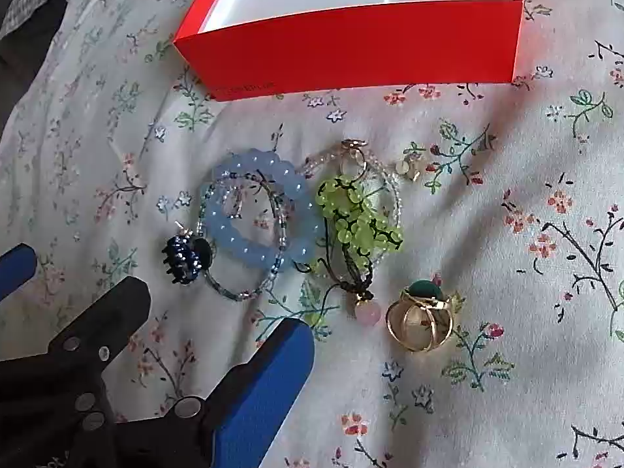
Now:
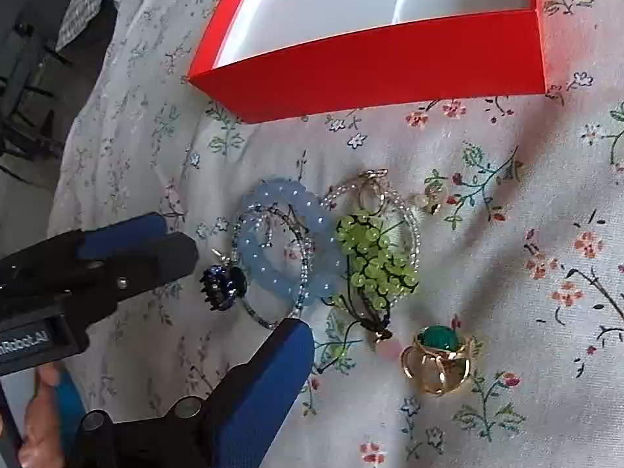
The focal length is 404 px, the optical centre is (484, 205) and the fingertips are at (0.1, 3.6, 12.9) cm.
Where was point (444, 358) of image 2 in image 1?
[433, 308]
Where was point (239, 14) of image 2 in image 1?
out of view
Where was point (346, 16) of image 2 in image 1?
[335, 1]
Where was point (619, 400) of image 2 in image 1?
[599, 341]
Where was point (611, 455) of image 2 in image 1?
[600, 393]
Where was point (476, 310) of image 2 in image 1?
[457, 266]
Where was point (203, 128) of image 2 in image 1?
[169, 103]
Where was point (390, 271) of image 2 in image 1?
[377, 228]
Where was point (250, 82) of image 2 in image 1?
[235, 52]
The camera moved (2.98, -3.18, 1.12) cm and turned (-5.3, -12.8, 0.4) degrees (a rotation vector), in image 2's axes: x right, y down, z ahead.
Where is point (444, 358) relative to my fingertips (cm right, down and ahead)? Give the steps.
Same point in image 1: (433, 308)
Lens distortion: small
With the camera's turn undone = (433, 308) rotated by (5.3, 12.8, -0.4) degrees = (524, 269)
Parallax in y = 269 - 358 = -89 px
Pixels from centre = 269 - 205 = 64 px
Depth = (focal length * move down - pixels from centre * move ahead) / parallax = (404 * (-3.18) - 64 * 1.12) / (-89) = (-1284.72 - 71.68) / (-89) = -1356.4 / (-89) = 15.2 cm
Right of the camera: about -1.6 cm
Down from the camera: about 6.1 cm
Offset = (right, down, depth) - fingertips = (-1.6, 6.1, 15.2) - (0.1, 3.6, 12.9) = (-1.7, 2.5, 2.3) cm
Between the fingers? no
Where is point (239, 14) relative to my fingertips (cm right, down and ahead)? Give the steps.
Same point in image 1: out of view, so can't triangulate
Depth: about 18.4 cm
Right of the camera: about -14.3 cm
Down from the camera: about -11.2 cm
Offset = (right, down, depth) - fingertips = (-14.3, -11.2, 18.4) - (0.1, 3.6, 12.9) = (-14.4, -14.8, 5.5) cm
Between the fingers? no
